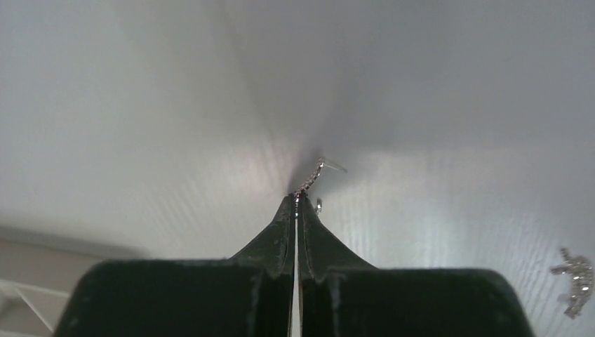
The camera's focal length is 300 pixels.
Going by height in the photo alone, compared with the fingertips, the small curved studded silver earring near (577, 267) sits lower.
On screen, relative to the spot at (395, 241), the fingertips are higher.
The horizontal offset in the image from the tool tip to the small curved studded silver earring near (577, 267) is 14cm right.
